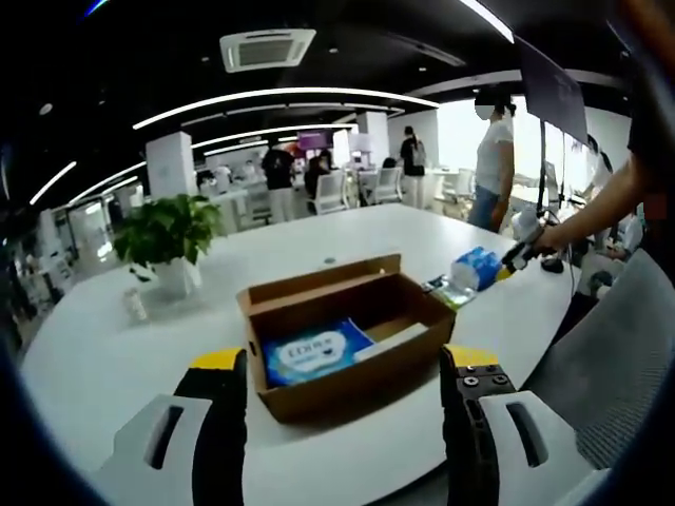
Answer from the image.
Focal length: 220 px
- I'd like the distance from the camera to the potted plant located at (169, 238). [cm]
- About 44.9 centimetres.
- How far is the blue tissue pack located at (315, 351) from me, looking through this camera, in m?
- I'd estimate 0.323 metres.
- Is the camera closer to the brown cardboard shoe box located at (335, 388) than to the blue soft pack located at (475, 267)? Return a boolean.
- true
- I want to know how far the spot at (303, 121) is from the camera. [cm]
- 629.7 centimetres or so.
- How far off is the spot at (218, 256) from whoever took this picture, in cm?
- Looks like 80.4 centimetres.
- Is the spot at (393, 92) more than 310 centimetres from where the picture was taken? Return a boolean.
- true
